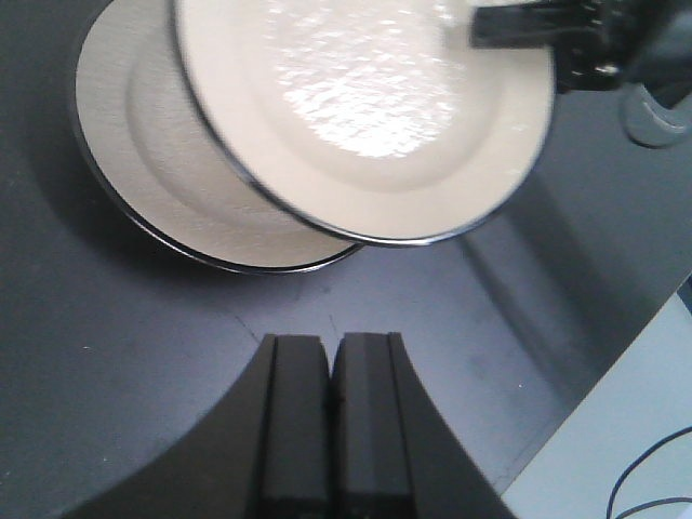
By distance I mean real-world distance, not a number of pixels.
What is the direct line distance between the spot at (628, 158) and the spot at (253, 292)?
Estimated: 39.5 cm.
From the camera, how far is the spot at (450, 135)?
The depth is 30.2 cm.
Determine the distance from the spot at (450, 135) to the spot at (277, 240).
Roughly 11.8 cm in a straight line.
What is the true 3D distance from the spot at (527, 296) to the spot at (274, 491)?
Just about 39.2 cm.
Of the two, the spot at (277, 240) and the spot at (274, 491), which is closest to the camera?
The spot at (274, 491) is closer to the camera.
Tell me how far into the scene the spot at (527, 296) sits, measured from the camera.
About 42.8 cm.
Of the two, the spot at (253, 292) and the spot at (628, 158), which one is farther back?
Farther: the spot at (628, 158)
